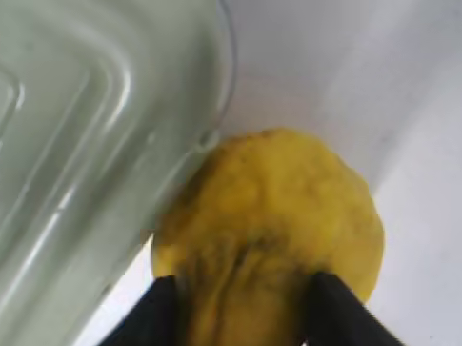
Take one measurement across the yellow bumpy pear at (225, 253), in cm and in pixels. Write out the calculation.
Physical size ≈ 4.5 cm
Opposite edges: (172, 204), (303, 324)
Size in the image = √((303 - 172)² + (324 - 204)²) = 178 px
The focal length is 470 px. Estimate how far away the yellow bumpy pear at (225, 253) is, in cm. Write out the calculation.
Depth = focal length × physical size / size in the image = 470 × 4.5 / 178 = 11.9 cm
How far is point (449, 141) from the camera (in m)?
0.165
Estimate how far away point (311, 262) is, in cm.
11.3
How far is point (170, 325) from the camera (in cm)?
10.0
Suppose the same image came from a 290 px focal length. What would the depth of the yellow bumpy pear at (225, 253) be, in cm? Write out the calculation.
Depth = focal length × physical size / size in the image = 290 × 4.5 / 178 = 7.3 cm
